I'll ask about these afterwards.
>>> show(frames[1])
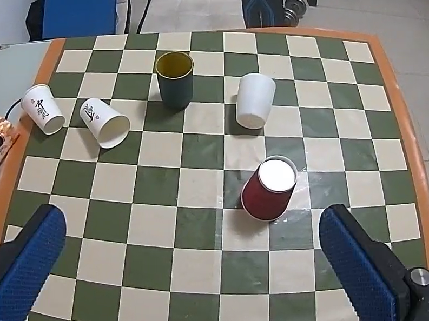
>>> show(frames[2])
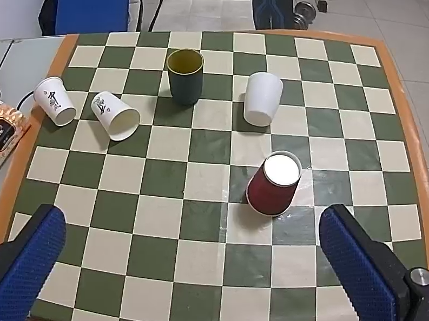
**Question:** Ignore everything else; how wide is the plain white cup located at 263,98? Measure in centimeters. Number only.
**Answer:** 7.1

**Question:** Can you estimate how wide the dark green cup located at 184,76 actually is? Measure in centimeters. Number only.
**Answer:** 6.6

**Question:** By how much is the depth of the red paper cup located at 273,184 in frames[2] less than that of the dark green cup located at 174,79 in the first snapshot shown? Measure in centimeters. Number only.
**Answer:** 11.3

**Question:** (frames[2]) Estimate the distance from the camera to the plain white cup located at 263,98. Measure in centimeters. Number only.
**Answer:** 63.2

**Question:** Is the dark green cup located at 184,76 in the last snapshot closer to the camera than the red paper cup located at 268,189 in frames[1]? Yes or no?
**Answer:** No.

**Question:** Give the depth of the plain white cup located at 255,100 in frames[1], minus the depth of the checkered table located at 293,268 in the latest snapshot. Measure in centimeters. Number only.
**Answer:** 11.8

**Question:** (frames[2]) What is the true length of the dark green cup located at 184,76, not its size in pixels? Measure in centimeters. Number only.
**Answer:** 12.0

